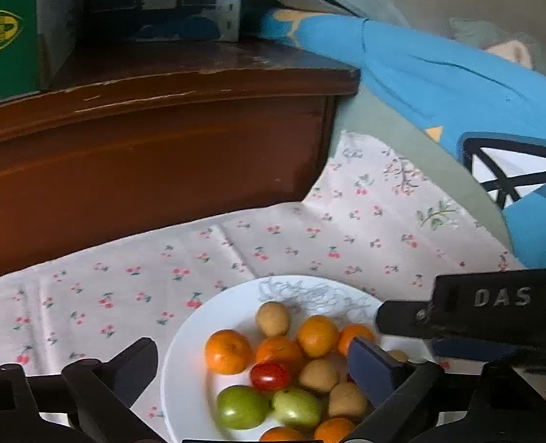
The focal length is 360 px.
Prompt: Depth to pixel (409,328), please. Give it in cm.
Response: 13.6

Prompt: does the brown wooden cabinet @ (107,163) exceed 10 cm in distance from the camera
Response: yes

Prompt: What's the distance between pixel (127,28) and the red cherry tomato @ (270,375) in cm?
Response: 48.3

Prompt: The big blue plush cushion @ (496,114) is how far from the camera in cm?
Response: 24.2

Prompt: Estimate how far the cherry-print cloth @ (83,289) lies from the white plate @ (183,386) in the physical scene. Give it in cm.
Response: 13.7

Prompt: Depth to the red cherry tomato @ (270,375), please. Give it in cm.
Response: 21.0

